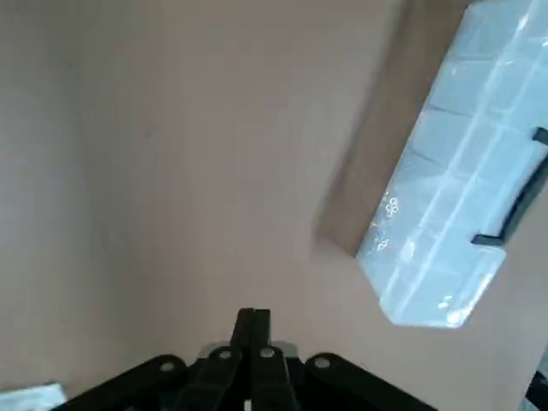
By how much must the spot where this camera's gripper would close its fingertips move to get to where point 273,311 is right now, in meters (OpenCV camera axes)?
(0.006, 0.101, 0.340)

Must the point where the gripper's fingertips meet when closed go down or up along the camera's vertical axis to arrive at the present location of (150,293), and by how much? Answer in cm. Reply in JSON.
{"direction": "down", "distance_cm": 6.2}

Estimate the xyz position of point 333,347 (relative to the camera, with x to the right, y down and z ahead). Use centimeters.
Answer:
(9.7, 23.4, 55.0)

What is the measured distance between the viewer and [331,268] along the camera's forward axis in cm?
48.1

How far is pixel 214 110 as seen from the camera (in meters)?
0.362

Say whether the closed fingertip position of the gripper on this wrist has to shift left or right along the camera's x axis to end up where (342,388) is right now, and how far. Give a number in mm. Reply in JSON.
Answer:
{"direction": "right", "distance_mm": 27}

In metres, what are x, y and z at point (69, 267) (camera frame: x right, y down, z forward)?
(-0.256, 0.076, 0.410)

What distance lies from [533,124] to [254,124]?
0.277 meters

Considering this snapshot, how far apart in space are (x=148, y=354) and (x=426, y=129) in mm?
489

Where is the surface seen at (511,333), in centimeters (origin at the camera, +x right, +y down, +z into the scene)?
(44.3, 23.7, 61.6)

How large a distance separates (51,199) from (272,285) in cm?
29.6

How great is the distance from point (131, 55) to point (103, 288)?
0.288 m

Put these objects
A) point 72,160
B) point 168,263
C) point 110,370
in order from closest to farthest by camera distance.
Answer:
point 72,160 < point 168,263 < point 110,370

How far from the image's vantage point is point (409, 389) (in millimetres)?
635

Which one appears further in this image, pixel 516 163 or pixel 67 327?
pixel 67 327

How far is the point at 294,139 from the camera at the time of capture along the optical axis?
1.283 feet

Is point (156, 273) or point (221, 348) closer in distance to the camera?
point (221, 348)

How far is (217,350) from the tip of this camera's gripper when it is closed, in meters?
0.048

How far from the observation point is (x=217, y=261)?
0.443 m

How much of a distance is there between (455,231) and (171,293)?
36.1 centimetres

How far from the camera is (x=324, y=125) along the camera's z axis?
390mm

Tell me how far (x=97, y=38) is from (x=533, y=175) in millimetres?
455

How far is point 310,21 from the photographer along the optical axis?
342mm

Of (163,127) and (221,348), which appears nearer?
(221,348)

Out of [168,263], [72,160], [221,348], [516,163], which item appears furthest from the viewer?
[168,263]

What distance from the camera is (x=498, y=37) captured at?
309 millimetres

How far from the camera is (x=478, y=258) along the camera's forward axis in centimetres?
37.1
